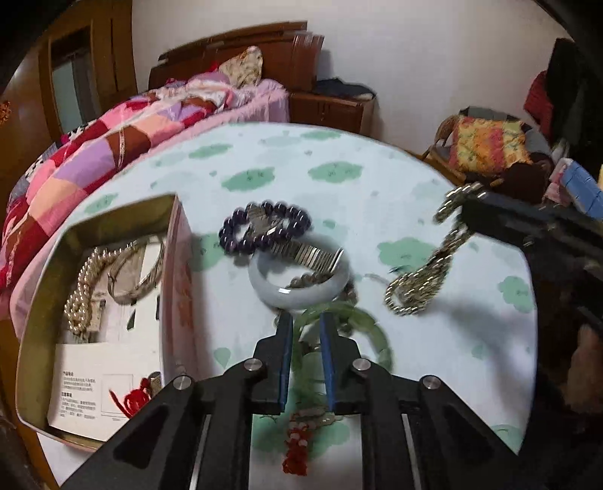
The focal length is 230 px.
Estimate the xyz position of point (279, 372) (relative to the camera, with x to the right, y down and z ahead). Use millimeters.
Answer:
(-9, 41, 77)

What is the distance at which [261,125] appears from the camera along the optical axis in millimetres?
378

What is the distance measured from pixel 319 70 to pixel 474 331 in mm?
1991

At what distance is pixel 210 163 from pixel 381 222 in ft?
0.80

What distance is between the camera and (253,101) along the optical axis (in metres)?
1.16

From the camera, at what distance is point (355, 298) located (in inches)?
6.43

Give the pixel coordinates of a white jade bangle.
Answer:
[264,282]

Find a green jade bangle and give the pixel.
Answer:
(373, 331)

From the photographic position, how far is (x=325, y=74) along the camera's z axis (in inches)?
54.90

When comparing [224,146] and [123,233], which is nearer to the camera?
[123,233]

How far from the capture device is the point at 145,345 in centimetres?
12.8

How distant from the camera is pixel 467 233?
0.09 m

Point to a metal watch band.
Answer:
(312, 254)

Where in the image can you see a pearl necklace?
(77, 297)

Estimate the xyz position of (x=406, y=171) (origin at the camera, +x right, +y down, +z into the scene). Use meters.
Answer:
(0.140, -0.121, 0.280)

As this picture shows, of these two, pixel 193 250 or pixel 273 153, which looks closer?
pixel 193 250

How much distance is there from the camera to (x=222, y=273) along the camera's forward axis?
177mm

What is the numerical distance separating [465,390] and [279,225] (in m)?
0.19

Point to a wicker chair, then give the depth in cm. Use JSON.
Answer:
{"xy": [443, 126], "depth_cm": 87.9}

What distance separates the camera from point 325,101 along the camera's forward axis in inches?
49.40

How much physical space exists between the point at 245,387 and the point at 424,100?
6.359 ft

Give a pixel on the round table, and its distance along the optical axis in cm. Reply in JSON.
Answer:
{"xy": [339, 150], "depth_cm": 31.3}

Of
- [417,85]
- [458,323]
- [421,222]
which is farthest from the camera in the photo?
[417,85]
